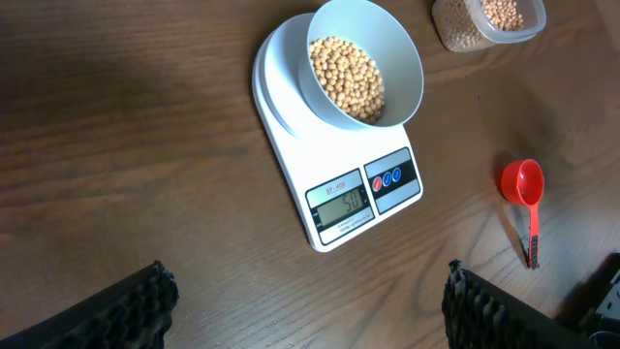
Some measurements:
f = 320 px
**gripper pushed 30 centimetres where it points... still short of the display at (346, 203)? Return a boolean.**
False

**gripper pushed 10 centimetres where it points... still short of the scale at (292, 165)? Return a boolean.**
True

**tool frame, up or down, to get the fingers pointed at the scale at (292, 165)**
To aim directly at the scale at (292, 165), the end effector must shift, in its own frame, down.

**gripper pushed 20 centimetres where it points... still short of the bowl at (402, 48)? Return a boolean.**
True

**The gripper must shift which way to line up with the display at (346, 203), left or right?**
That's right.

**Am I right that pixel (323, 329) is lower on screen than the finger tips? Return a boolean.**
True.

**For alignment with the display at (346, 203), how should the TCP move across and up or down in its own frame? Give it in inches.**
It's 1.3 inches right and 3.6 inches down in the gripper's frame.

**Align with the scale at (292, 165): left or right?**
left

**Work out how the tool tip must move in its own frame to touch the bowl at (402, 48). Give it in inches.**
The TCP reaches the bowl at (402, 48) after a tool-frame translation of 3.4 inches right, 1.9 inches up and 10.1 inches forward.

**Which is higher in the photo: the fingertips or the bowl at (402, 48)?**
In the photo, the bowl at (402, 48) appears higher than the fingertips.

